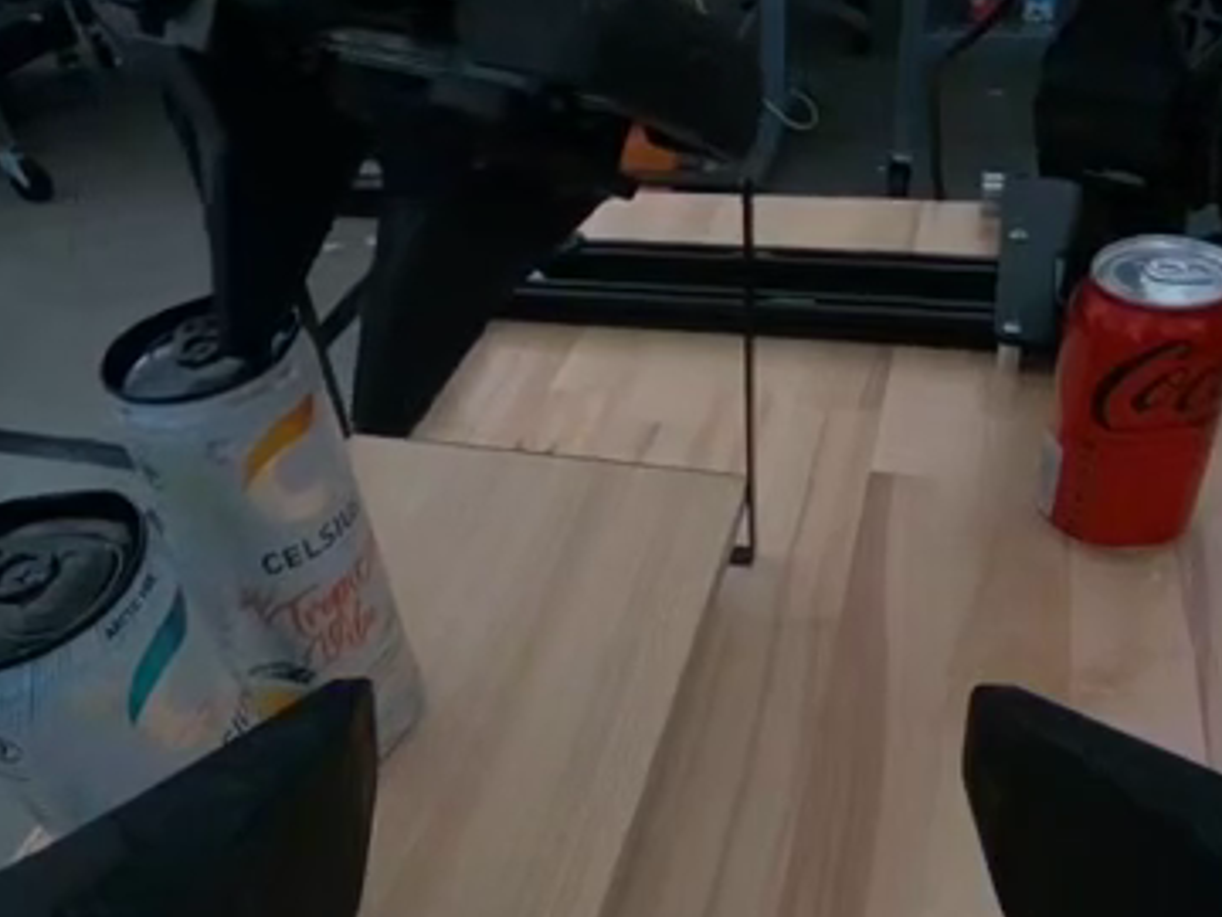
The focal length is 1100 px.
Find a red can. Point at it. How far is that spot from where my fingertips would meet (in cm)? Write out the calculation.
Where the fingertips would meet: at (703, 747), depth: about 11.0 cm
Red can: at (1155, 334), depth: about 40.7 cm
Forward = object depth - fingertip depth = 40.7 - 11.0 = 29.7 cm
Right of the fingertips: about 19.7 cm
Down from the fingertips: about -10.1 cm
Straight-line distance = sqrt(forward^2 + right^2 + down^2) = sqrt(29.7^2 + 19.7^2 + (-10.1)^2) = 37.0 cm
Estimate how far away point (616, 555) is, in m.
0.447
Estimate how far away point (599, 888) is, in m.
0.335
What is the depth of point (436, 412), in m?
0.626
